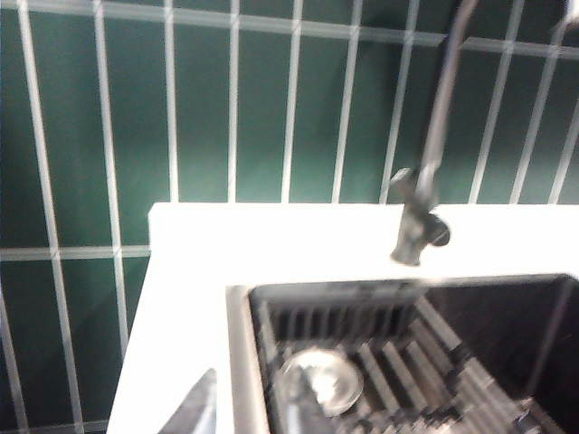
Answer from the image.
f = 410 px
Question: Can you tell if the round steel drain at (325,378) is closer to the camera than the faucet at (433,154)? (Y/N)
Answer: Y

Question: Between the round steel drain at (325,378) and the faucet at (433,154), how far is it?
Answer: 305 millimetres

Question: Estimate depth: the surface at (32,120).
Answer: 501 millimetres

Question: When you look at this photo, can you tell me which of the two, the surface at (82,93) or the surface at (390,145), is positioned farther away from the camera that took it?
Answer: The surface at (390,145)

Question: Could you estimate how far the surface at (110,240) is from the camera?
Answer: 569 millimetres

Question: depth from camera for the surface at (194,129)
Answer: 544 millimetres

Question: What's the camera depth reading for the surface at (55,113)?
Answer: 504 millimetres

